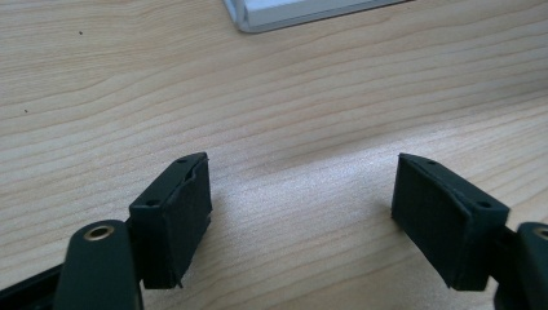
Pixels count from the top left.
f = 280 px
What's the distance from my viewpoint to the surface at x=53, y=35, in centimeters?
~15.4 cm
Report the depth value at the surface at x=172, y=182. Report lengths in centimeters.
~7.2 cm
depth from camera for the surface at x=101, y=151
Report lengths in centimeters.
~11.7 cm
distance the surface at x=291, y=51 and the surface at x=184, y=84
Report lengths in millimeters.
~58 mm
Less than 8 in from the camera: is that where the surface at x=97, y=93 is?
yes
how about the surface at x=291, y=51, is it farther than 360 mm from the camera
no
